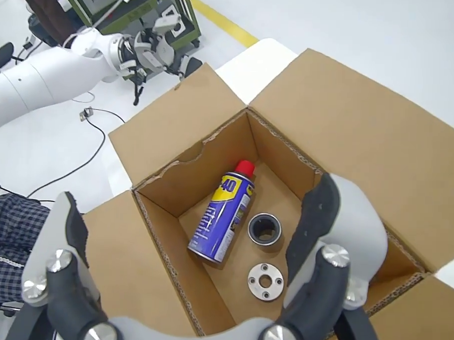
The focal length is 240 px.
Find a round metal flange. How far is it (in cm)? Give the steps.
Position in the image: (269, 293)
Opposite edges: (257, 265), (274, 299)
Apparent size = √((274 - 257)² + (299 - 265)²) = 38 px
Actual size ≈ 5.9 cm
Distance from the camera = focal length · actual size / apparent size = 240 · 5.9 / 38 = 37.3 cm
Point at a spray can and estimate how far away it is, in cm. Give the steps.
Position in the image: (213, 235)
Opposite edges: (203, 257), (248, 161)
Apparent size = √((248 - 203)² + (257 - 161)²) = 106 px
Actual size ≈ 19.0 cm
Distance from the camera = focal length · actual size / apparent size = 240 · 19.0 / 106 = 43.0 cm
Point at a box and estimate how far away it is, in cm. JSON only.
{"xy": [438, 193], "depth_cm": 21.9}
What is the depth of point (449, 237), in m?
0.205
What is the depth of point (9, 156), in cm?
195.1
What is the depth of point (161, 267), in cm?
31.1
